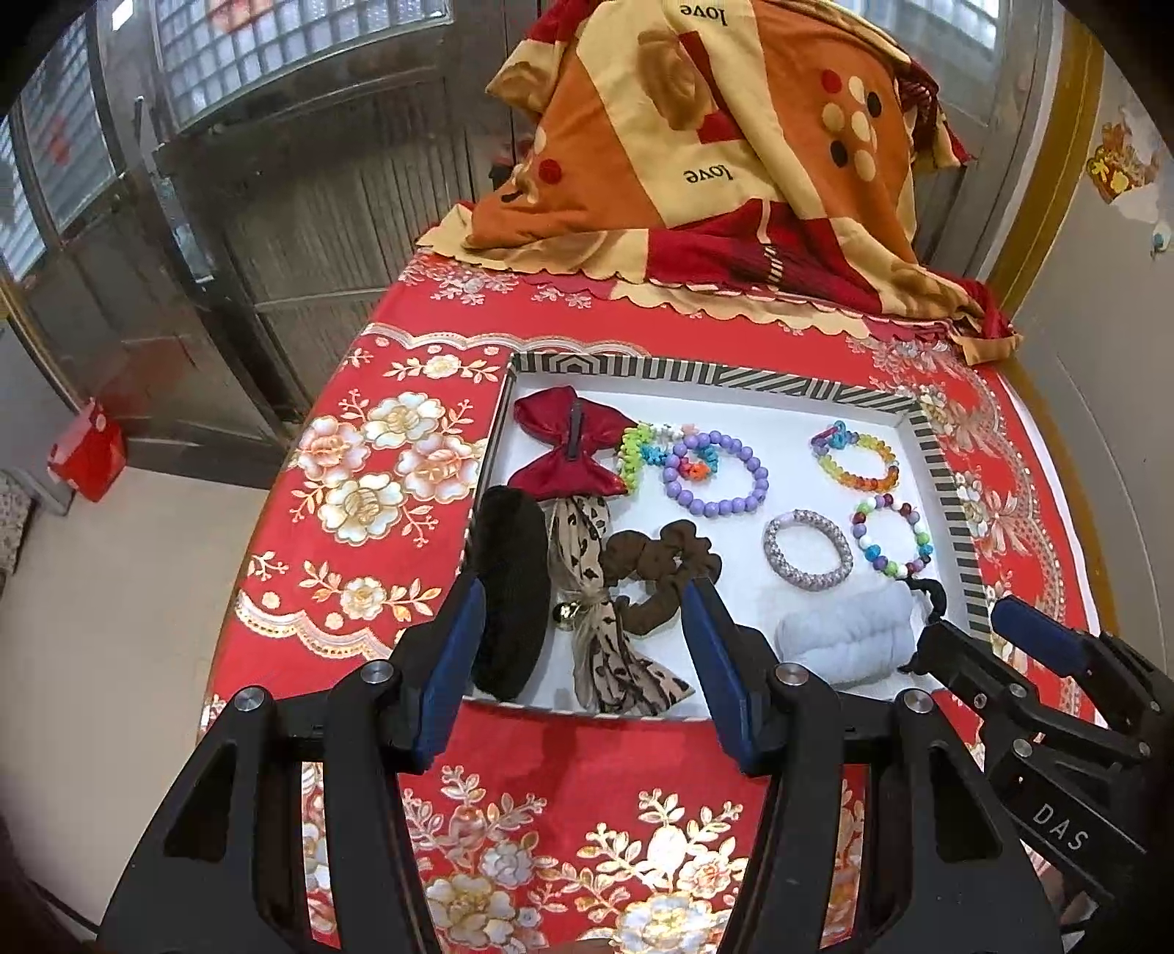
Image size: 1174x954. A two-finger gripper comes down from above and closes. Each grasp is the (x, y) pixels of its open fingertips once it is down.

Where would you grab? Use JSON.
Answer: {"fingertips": [[795, 506], [820, 600]]}

